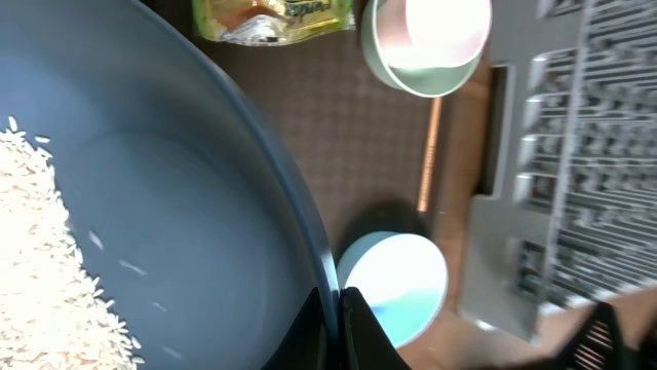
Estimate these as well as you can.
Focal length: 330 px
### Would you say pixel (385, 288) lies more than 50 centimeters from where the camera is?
no

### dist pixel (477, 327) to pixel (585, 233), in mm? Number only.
214

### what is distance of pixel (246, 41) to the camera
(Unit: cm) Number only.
27.2

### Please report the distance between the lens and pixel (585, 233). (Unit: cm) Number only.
48.5

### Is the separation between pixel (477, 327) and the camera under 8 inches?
no

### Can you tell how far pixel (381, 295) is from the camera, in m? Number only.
0.375

